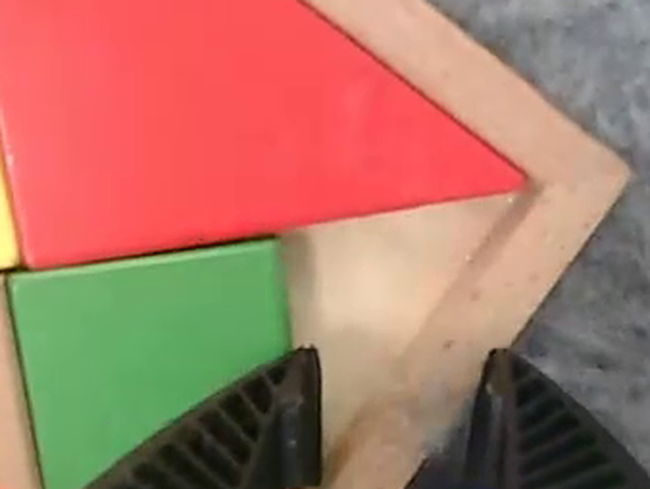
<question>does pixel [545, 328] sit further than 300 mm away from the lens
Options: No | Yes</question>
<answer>No</answer>
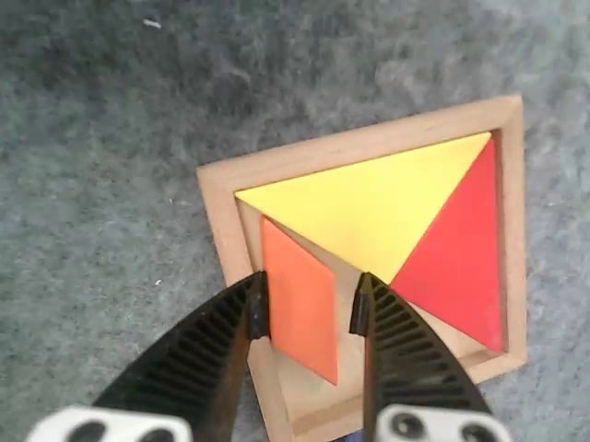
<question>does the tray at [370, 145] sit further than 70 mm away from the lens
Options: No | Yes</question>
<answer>Yes</answer>
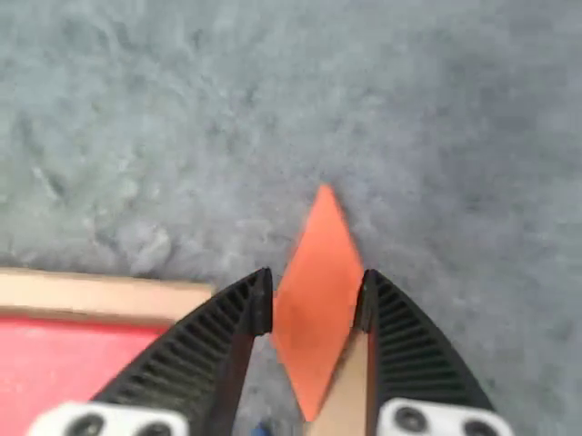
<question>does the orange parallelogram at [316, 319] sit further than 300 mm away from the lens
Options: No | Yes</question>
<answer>No</answer>
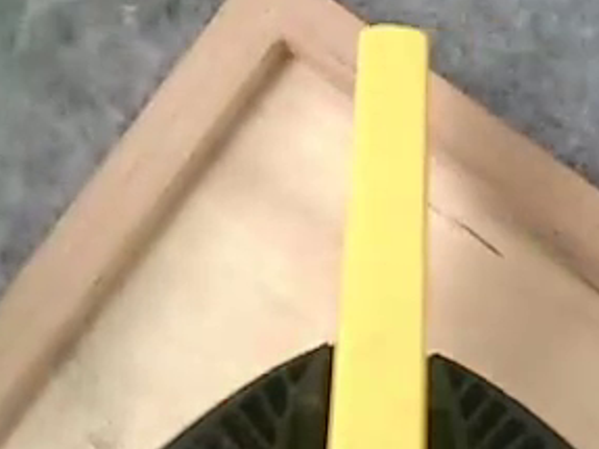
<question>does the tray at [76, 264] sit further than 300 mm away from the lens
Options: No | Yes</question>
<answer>No</answer>
